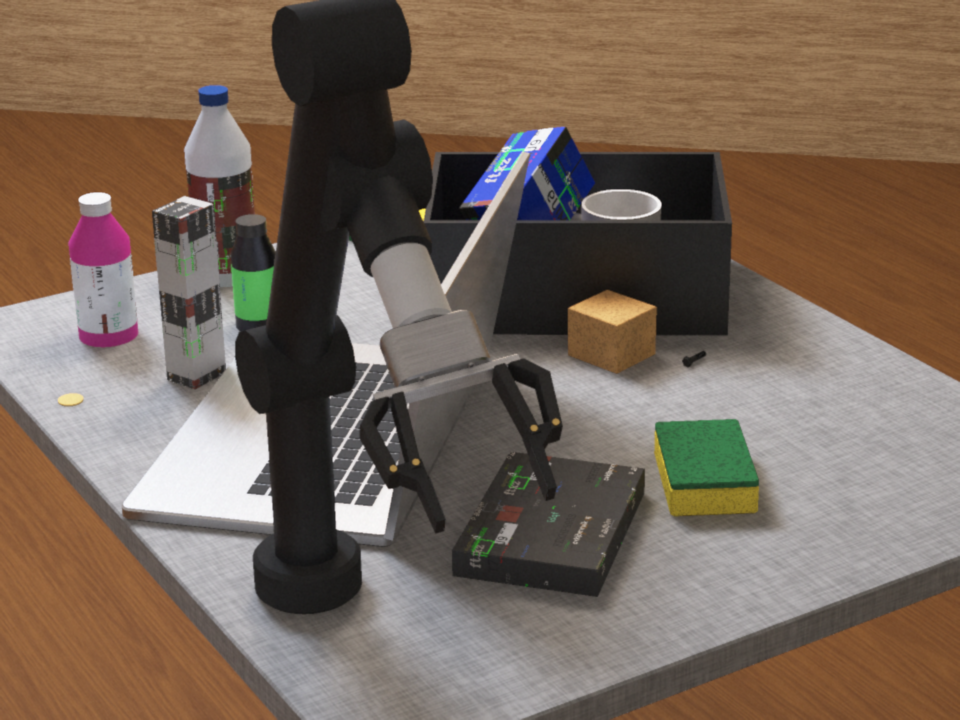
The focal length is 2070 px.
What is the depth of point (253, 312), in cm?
206.5
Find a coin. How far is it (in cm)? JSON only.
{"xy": [70, 400], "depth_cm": 194.4}
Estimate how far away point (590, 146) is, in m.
4.742
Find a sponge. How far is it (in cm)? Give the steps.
Pixel: (706, 467)
Edge pixels: (658, 469), (753, 465)
Size in pixels = sqrt((753 - 658)^2 + (469 - 465)^2) = 95 px
Real size ≈ 8.1 cm
Distance = focal length * real size / size in pixels = 2070 * 8.1 / 95 = 176.5 cm
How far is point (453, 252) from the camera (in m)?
2.029
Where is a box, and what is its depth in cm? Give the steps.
Pixel: (611, 331)
Edge pixels: (568, 332), (655, 332)
Size in pixels = 655 - 568 = 87 px
Real size ≈ 8.4 cm
Distance = focal length * real size / size in pixels = 2070 * 8.4 / 87 = 199.9 cm
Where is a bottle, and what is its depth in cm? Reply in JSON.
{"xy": [251, 271], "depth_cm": 204.6}
